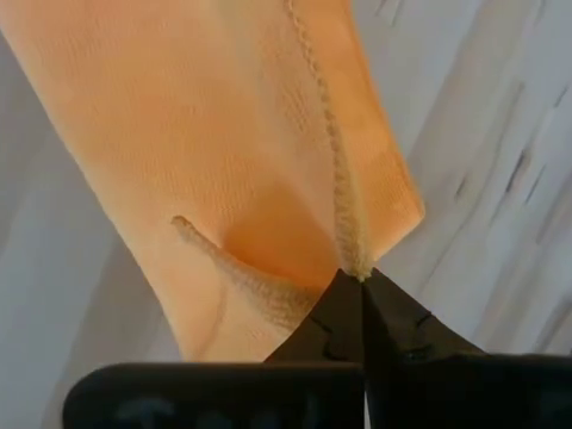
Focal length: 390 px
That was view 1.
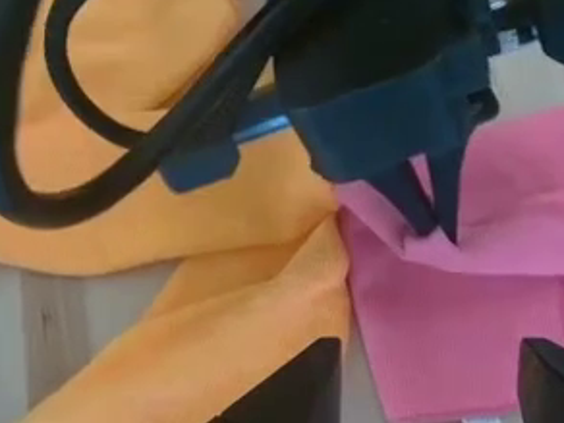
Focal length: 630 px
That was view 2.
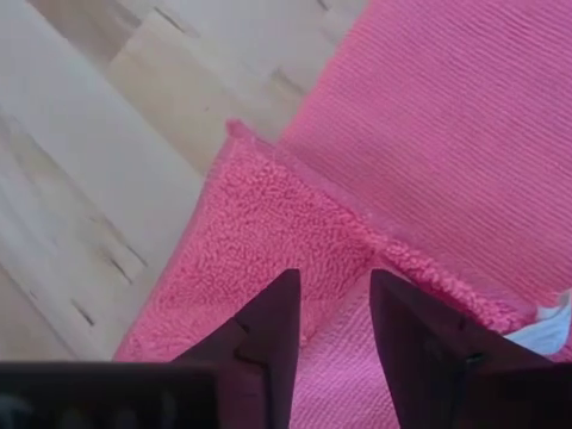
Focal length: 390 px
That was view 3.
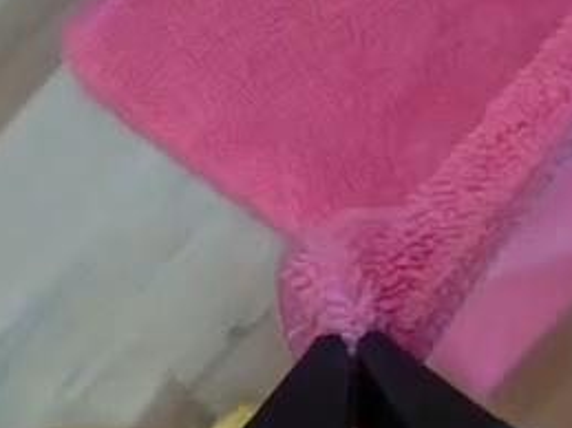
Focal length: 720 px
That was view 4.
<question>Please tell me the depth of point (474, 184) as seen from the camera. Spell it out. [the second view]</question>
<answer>thirty-five centimetres</answer>
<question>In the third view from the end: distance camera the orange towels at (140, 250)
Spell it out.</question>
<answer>thirty-eight centimetres</answer>
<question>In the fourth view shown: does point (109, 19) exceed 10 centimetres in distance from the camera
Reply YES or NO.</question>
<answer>YES</answer>
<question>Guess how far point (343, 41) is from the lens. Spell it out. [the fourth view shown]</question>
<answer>twenty-one centimetres</answer>
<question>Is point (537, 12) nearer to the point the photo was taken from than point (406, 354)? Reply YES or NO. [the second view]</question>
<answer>YES</answer>
